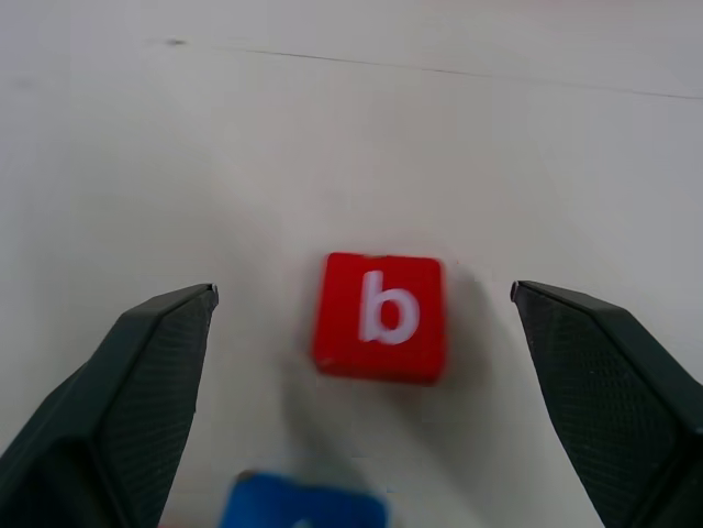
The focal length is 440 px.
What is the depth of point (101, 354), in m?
0.065
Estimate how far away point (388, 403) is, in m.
0.107
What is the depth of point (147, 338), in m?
0.068
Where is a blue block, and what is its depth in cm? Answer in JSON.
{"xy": [303, 507], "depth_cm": 8.9}
